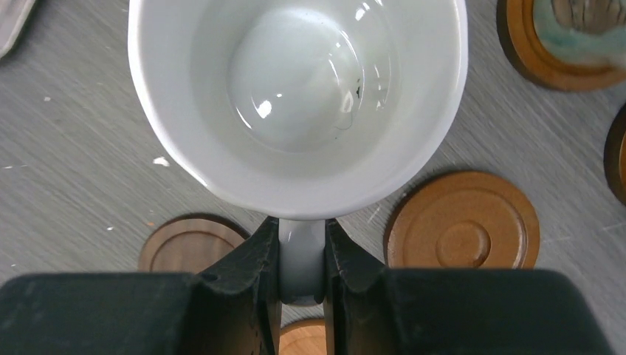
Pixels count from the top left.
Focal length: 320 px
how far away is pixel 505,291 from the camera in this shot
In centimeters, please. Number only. 3.3
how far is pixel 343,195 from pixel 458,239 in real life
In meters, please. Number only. 0.177
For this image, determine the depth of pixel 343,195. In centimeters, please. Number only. 8.7
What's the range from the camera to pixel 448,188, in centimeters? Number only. 21.9
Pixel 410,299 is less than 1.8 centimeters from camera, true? no
